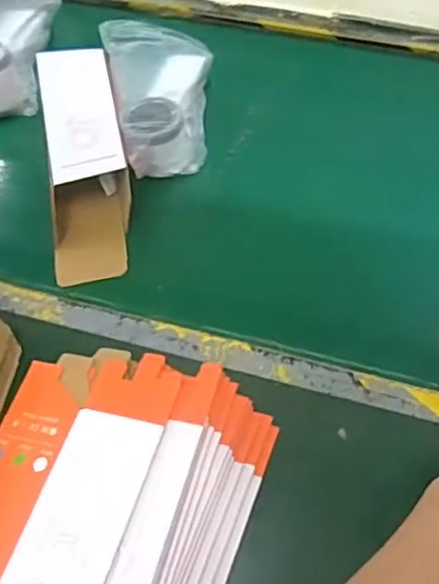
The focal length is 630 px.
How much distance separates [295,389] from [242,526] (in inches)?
4.13

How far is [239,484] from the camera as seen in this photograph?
43.4cm

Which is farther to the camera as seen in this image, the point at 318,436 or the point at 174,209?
the point at 174,209

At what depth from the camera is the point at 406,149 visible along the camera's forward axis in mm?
604

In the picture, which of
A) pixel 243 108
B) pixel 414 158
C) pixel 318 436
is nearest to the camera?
pixel 318 436

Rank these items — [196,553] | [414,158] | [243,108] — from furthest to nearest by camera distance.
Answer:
[243,108] → [414,158] → [196,553]

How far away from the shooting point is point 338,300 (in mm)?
581

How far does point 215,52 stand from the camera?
2.325ft

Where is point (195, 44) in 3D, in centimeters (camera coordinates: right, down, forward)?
(-2.0, -26.2, 69.4)

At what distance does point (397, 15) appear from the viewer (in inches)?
28.17

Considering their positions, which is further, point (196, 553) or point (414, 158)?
point (414, 158)

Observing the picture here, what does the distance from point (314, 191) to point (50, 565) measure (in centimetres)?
40.1

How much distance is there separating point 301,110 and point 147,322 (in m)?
0.282

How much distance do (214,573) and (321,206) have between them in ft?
1.161

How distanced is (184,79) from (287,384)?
34.0 centimetres

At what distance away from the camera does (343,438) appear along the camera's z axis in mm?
444

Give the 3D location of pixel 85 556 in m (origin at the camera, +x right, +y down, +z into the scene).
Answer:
(-0.078, 0.159, 0.391)

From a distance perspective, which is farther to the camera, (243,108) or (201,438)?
(243,108)

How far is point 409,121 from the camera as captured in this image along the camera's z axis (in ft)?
2.003

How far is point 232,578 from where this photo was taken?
0.414 metres

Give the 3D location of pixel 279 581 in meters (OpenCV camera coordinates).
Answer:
(0.041, 0.192, 0.412)

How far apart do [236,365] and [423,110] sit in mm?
324

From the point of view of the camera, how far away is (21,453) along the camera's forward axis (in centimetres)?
44.0
